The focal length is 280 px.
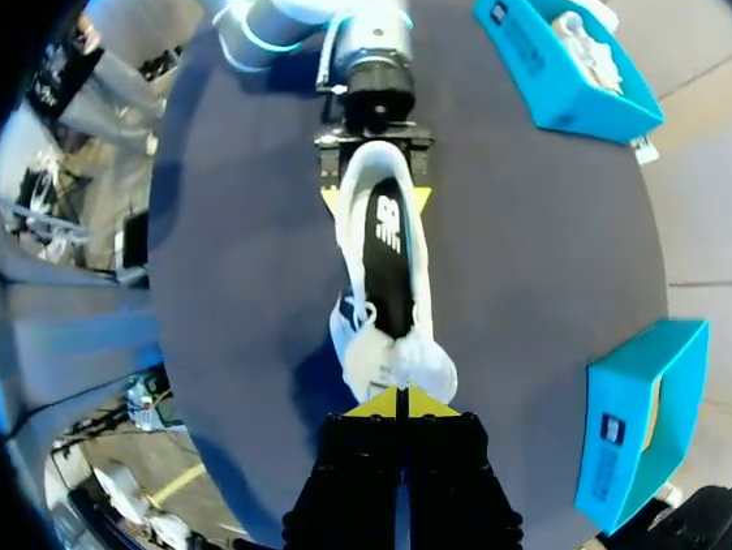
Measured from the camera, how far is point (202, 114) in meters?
0.341

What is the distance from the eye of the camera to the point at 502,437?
0.313 metres

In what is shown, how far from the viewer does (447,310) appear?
0.326 meters

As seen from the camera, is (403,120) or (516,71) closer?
(403,120)

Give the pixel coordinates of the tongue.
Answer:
[412, 359]

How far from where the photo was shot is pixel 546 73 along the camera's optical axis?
0.271 meters

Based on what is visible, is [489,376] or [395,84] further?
[489,376]

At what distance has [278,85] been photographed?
345 mm

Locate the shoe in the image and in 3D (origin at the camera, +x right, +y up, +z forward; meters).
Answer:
(383, 245), at (0.019, 0.031, 0.292)

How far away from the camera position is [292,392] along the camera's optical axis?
1.034ft

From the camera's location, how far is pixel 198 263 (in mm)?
325

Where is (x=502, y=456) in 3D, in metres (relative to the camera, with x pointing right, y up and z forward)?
(0.197, -0.277, 0.310)

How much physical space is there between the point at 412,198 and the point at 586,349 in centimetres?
37.0

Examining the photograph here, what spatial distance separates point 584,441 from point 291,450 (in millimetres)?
502

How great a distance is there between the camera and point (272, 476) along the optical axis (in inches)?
11.97

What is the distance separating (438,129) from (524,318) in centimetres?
29.4

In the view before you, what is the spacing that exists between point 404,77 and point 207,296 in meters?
0.343

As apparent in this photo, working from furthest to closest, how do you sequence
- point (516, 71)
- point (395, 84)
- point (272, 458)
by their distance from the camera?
point (516, 71) > point (272, 458) > point (395, 84)

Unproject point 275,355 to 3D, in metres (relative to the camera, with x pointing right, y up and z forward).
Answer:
(-0.115, -0.097, 0.318)
